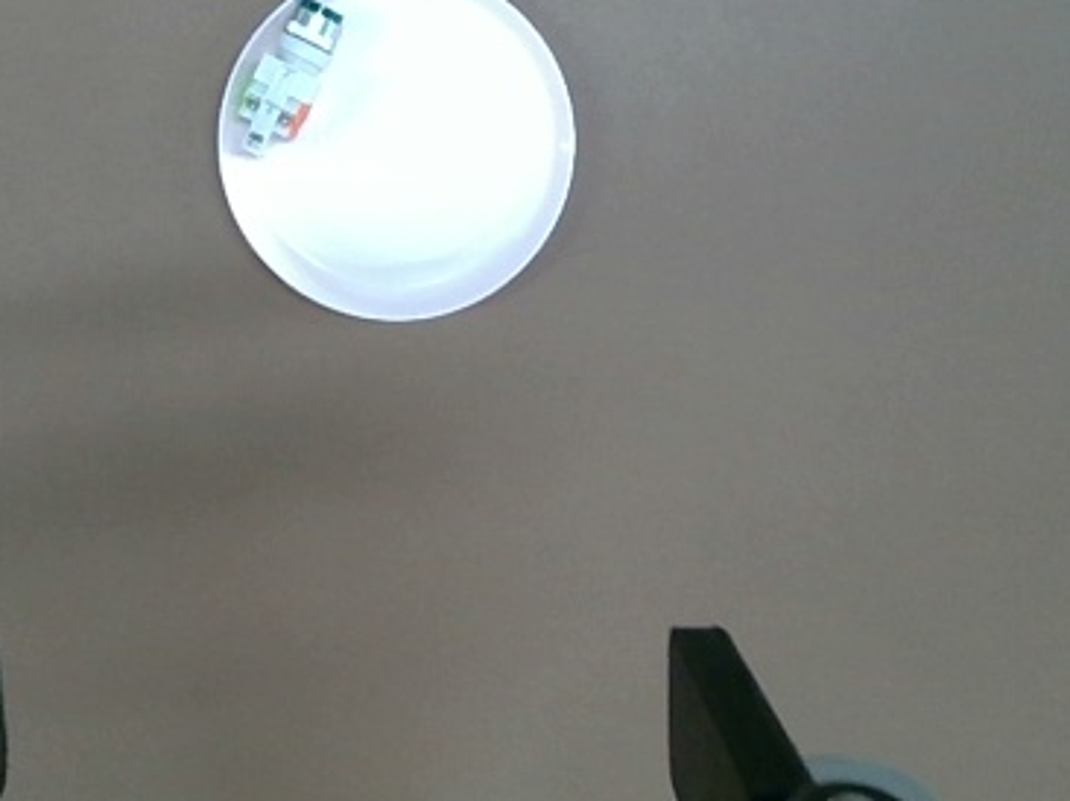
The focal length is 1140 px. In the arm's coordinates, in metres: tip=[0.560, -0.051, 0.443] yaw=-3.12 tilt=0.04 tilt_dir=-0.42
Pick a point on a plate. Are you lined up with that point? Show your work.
Plate: pixel (419, 185)
Going straight down, the gripper lands at: (411, 270)
Offset right in the image ≈ 0.005 m
Offset up in the image ≈ 0.045 m
Image right, in the arm's axes = (cos(yaw), sin(yaw)) = (cos(-3.12), sin(-3.12)) = (-1.000, -0.022)
Image up, in the arm's axes = (-sin(yaw), cos(yaw)) = (0.022, -1.000)
Move = offset right × image right + offset up × image up = 0.005 × (-1.000, -0.022) + 0.045 × (0.022, -1.000) = (-0.004, -0.045) m
Goal = tip + move = (0.560, -0.051) + (-0.004, -0.045) = (0.556, -0.096) m
Length of the move = √((-0.004)² + (-0.045)²) = 0.045 m
Lined up (within 0.02 m)? 0.045 ≥ 0.02, so no
